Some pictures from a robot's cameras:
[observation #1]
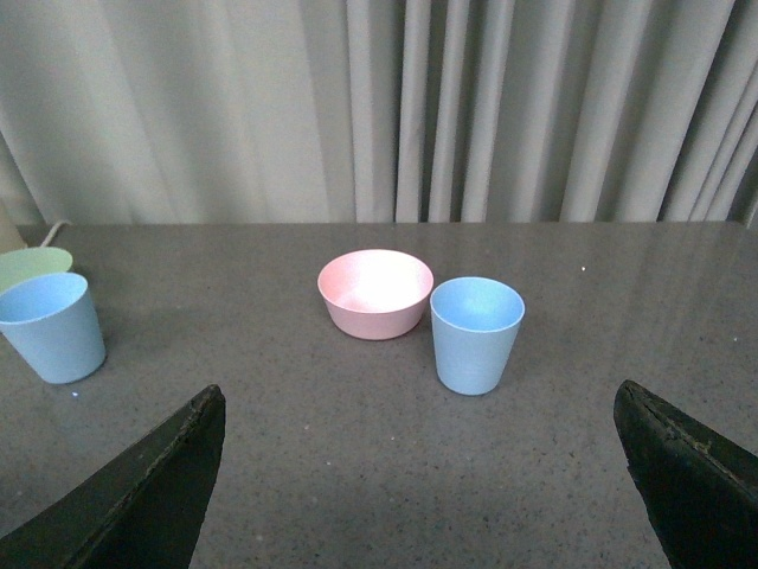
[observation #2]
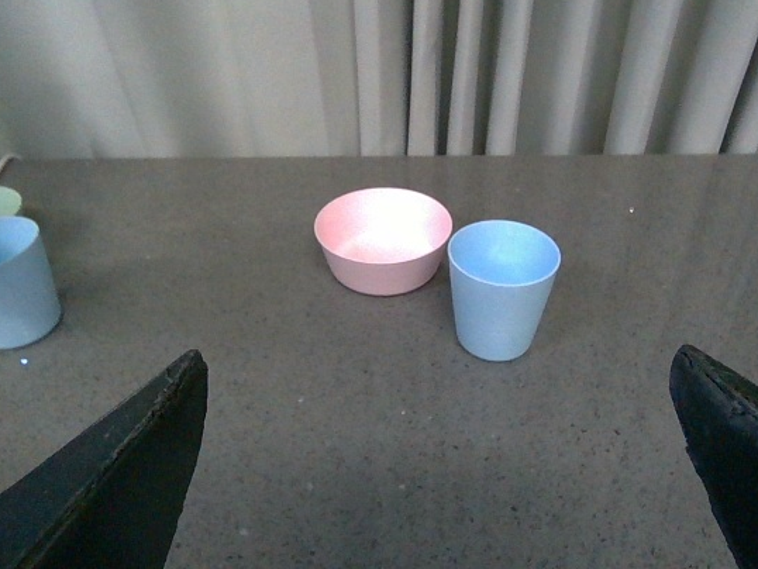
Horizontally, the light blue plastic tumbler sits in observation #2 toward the right.
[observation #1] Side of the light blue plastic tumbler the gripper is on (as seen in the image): right
